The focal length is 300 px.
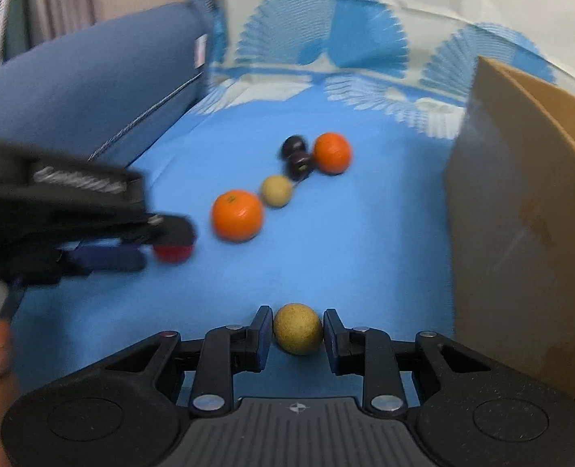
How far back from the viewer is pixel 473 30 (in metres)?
0.326

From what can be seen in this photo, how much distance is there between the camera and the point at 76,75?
21.4 centimetres

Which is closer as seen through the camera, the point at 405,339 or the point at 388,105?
the point at 405,339

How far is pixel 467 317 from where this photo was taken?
0.154 metres

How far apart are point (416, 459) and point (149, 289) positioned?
19.6 centimetres

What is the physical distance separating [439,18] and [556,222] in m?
0.431

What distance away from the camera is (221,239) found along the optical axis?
0.225 m

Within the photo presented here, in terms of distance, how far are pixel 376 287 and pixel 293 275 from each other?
56 millimetres

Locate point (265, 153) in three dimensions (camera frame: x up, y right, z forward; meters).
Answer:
(0.082, -0.023, 0.302)

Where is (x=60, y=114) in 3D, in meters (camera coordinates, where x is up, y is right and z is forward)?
(0.112, -0.212, 0.206)

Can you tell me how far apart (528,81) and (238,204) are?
0.938ft

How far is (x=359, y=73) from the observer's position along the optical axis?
427 mm

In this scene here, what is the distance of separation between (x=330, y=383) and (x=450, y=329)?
0.281 ft

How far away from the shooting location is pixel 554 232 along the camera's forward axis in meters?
0.086

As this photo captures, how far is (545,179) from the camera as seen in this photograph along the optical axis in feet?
0.318

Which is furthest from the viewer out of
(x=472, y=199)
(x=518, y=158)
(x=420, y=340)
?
(x=472, y=199)

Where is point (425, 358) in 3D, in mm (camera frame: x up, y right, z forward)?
(-35, 39, 73)

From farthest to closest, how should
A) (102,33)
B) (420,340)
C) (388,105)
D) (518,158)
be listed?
(388,105) > (102,33) > (518,158) > (420,340)

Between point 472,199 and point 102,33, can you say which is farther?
point 102,33

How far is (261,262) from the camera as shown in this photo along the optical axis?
0.210m

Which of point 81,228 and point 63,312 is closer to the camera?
point 81,228

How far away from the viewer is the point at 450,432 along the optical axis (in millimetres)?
41

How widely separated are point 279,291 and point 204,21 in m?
0.459
